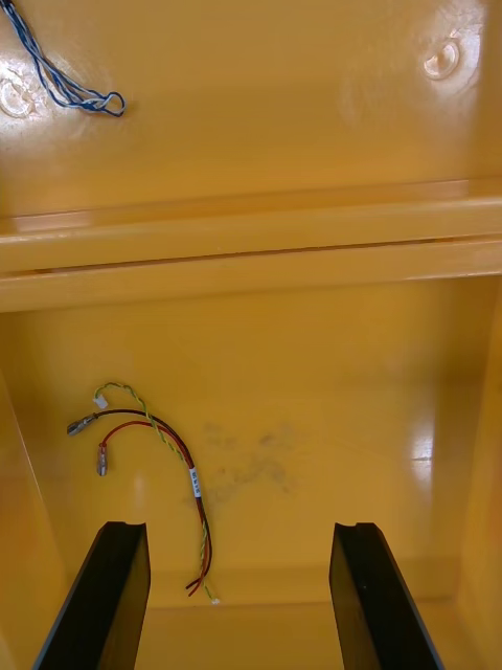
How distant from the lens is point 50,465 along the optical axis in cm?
27.8

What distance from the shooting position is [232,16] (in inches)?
7.39

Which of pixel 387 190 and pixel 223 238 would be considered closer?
pixel 223 238

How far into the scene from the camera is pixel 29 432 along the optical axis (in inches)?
10.60

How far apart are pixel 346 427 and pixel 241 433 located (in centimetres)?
6.8

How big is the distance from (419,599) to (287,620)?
105 millimetres

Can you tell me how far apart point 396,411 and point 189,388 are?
0.13 metres

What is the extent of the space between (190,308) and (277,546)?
190 millimetres

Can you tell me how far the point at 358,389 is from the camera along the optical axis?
0.838ft

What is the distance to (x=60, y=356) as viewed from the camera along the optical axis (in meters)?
0.25

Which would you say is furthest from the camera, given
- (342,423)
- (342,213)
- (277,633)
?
(277,633)

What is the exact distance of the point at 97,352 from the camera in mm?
248

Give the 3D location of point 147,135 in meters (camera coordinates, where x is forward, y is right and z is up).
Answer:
(0.206, -0.047, 0.100)

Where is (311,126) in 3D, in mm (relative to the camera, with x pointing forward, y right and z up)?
(204, 34, 103)

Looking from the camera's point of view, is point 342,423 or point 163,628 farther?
point 163,628

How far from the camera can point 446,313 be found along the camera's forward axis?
23.8cm

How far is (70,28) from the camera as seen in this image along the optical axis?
19.0 cm

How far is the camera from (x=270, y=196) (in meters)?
0.21

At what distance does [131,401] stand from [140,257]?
0.12m

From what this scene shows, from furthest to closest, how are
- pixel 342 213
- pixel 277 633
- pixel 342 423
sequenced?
pixel 277 633 → pixel 342 423 → pixel 342 213

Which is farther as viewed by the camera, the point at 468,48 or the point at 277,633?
the point at 277,633

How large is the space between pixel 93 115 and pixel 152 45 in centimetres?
4.3

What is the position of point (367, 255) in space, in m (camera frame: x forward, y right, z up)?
(0.164, 0.050, 0.031)
